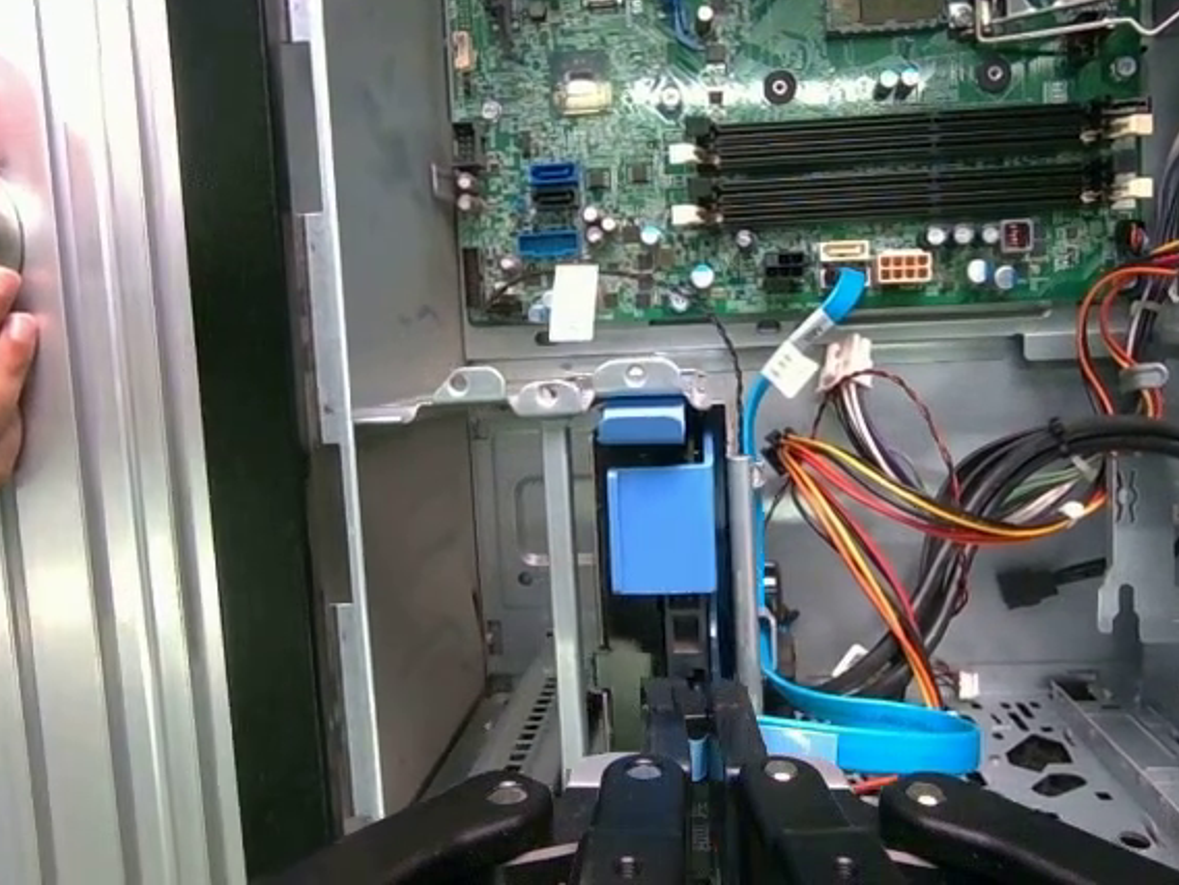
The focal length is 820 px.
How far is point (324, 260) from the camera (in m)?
0.157
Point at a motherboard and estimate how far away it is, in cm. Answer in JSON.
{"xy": [728, 96], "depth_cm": 29.5}
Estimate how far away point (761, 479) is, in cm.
31.1
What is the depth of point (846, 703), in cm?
20.8
